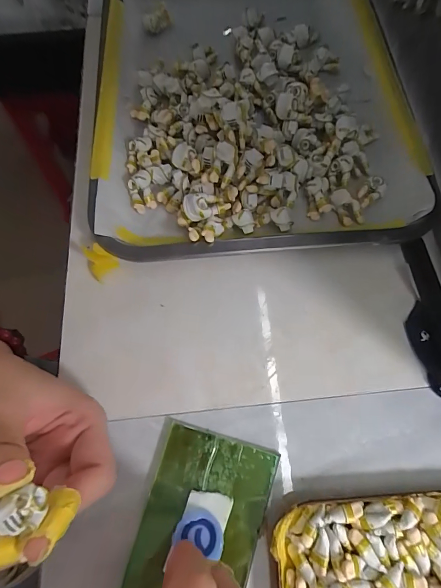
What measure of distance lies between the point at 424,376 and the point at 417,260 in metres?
0.084

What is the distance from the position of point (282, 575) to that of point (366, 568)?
4.5 cm

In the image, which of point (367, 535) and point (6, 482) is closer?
point (6, 482)

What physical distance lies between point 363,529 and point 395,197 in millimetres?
224

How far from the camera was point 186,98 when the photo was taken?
0.909ft

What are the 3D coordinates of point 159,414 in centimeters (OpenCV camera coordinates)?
(-3.9, 7.7, 21.6)

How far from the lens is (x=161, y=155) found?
264 millimetres

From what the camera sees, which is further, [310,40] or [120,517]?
[310,40]

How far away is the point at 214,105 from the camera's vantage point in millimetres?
245

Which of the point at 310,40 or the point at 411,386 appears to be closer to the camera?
the point at 411,386

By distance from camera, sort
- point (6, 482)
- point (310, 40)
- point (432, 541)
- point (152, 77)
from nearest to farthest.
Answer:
point (6, 482), point (432, 541), point (152, 77), point (310, 40)

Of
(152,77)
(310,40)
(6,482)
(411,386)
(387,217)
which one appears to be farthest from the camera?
(310,40)

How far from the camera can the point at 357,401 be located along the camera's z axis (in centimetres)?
21.3

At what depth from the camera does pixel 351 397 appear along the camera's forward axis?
0.704 feet

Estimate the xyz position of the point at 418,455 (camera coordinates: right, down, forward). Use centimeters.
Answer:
(12.4, 10.0, 20.1)

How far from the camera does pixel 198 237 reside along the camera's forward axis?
23.0cm

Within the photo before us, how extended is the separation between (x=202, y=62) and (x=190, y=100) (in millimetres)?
45

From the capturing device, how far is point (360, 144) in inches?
10.39

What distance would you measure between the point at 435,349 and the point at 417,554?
11.7 centimetres

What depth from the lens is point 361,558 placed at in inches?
6.90

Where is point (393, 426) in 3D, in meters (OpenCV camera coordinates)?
(0.111, 0.085, 0.207)

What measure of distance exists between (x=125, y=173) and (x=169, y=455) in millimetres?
209

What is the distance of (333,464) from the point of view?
0.202 m
